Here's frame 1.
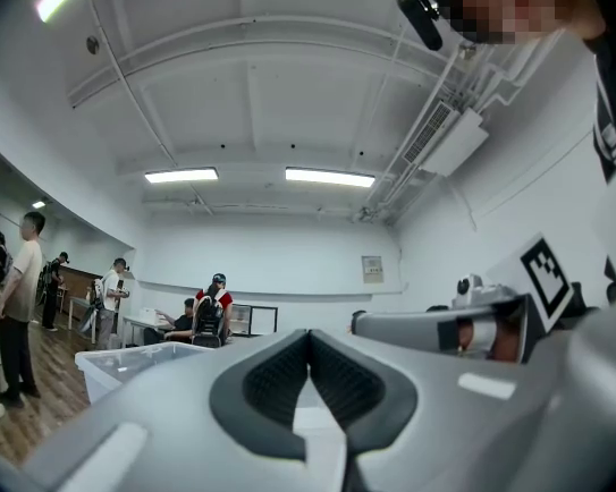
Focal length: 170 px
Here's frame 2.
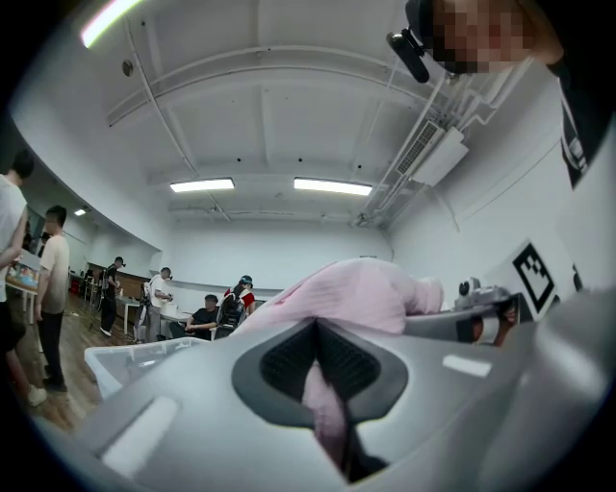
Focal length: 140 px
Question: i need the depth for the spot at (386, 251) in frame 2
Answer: The depth is 3.27 meters.

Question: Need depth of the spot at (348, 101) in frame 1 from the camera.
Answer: 1.64 meters or so.

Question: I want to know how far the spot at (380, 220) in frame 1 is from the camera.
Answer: Approximately 3.57 meters.

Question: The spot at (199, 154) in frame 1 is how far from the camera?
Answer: Close to 2.18 meters.

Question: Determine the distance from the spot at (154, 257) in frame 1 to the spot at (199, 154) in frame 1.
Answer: They're about 2.35 meters apart.

